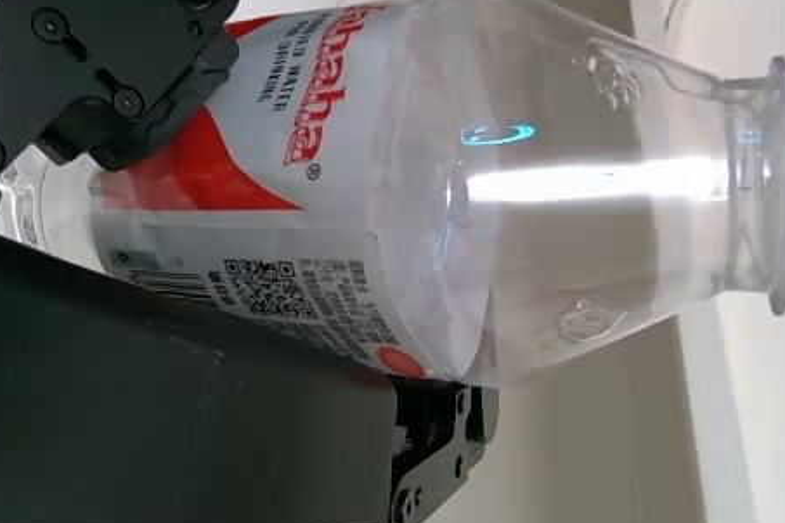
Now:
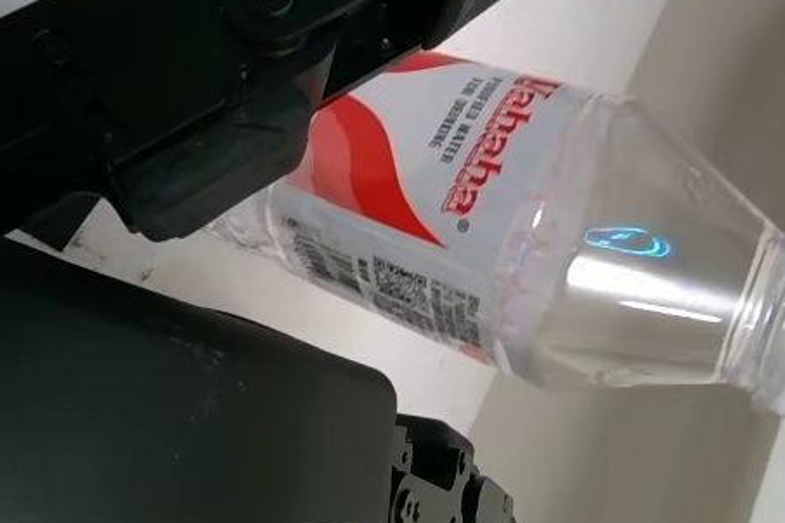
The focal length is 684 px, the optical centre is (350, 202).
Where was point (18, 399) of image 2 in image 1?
on the gripper
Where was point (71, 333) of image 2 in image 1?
on the gripper
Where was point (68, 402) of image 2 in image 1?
on the gripper
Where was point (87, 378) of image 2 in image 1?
on the gripper
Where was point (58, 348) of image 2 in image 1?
on the gripper
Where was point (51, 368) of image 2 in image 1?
on the gripper
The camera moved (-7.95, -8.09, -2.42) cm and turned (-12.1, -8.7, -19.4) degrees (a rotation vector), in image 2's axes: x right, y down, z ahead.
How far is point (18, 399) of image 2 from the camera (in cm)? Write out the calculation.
Same point in image 1: it moves with the camera, so can't triangulate
Depth ≈ 5.6 cm
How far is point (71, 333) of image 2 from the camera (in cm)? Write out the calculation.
Same point in image 1: it moves with the camera, so can't triangulate
Depth ≈ 6.0 cm
